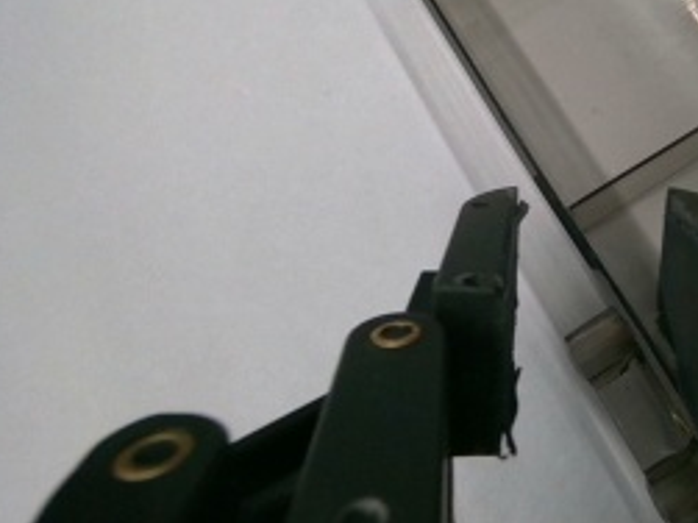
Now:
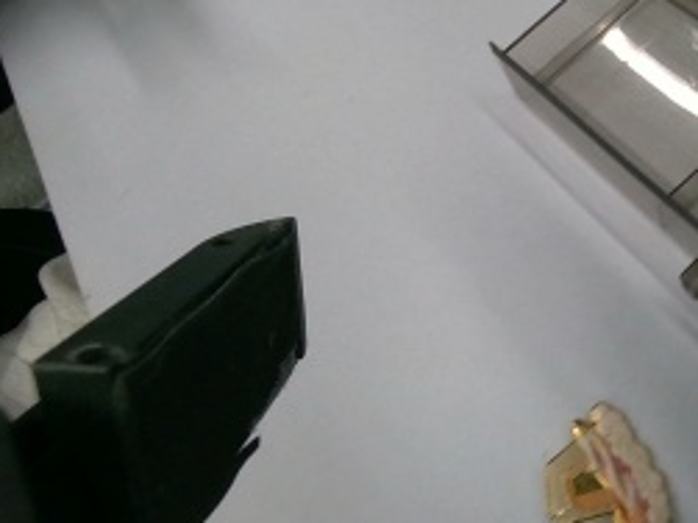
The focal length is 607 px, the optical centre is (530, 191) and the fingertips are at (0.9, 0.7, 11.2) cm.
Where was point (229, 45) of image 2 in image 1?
out of view
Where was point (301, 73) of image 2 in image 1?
out of view
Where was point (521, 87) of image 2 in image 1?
out of view
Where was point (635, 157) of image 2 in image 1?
[557, 119]
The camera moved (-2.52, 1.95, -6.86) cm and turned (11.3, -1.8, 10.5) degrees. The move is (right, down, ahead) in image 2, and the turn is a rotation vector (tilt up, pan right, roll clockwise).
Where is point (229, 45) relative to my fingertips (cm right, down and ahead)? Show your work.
Match in image 1: out of view, so can't triangulate
Depth ≈ 28.4 cm
Right of the camera = (x - centre x) * depth / focal length = (229 - 530) * 28.4 / 607 = -14.1 cm
Down from the camera = (y - centre y) * depth / focal length = (45 - 191) * 28.4 / 607 = -6.8 cm
Offset = (right, down, depth) - fingertips = (-14.1, -6.8, 28.4) - (0.9, 0.7, 11.2) = (-15.0, -7.5, 17.2) cm
Is that point where the fingertips would close? no
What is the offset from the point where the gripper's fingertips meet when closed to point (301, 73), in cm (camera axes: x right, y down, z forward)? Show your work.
Match in image 1: out of view, so can't triangulate
Depth ≈ 26.3 cm
Right of the camera = (x - centre x) * depth / focal length = (301 - 530) * 26.3 / 607 = -9.9 cm
Down from the camera = (y - centre y) * depth / focal length = (73 - 191) * 26.3 / 607 = -5.1 cm
Offset = (right, down, depth) - fingertips = (-9.9, -5.1, 26.3) - (0.9, 0.7, 11.2) = (-10.8, -5.8, 15.1) cm
Is that point where the fingertips would close? no
